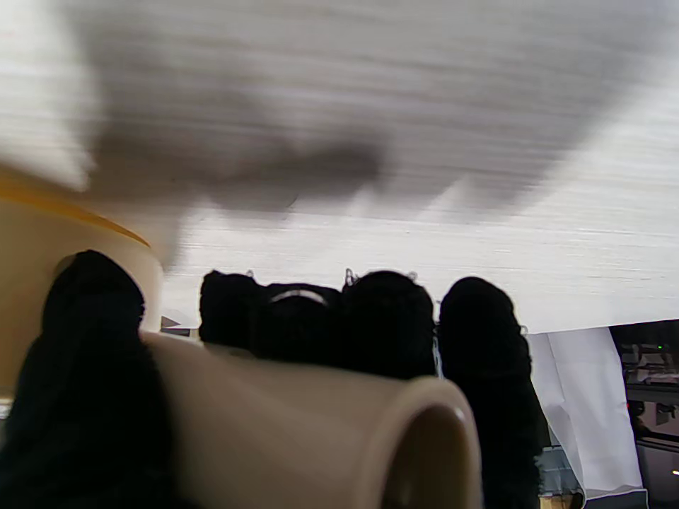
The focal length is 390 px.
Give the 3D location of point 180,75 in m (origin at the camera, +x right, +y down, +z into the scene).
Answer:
(-0.028, -0.032, 0.068)

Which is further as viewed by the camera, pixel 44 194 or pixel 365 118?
pixel 44 194

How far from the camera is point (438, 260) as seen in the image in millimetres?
185

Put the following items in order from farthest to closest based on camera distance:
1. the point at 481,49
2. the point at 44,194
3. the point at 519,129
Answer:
1. the point at 44,194
2. the point at 519,129
3. the point at 481,49

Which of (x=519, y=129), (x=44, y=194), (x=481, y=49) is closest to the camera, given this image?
(x=481, y=49)

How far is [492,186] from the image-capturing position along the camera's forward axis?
0.11 metres

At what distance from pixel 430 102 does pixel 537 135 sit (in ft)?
0.09

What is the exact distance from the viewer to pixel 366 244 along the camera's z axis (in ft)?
0.54

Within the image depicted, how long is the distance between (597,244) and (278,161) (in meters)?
0.14

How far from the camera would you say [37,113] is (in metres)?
0.08

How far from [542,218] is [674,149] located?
4.5 cm

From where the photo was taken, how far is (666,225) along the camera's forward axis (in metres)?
0.13

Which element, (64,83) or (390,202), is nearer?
(64,83)

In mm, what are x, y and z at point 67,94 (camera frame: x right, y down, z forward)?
(-52, -30, 73)

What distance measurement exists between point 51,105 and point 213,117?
0.03 meters

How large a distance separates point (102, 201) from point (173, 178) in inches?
1.25

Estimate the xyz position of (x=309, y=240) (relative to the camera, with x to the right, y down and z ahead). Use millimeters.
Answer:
(-12, -6, 158)

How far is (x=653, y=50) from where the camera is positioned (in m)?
0.06

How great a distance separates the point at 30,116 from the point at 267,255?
0.11 meters

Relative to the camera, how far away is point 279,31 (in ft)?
0.19

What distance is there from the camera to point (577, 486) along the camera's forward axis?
65.6 cm

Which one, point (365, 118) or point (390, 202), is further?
point (390, 202)

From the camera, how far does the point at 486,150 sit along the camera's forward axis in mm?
90
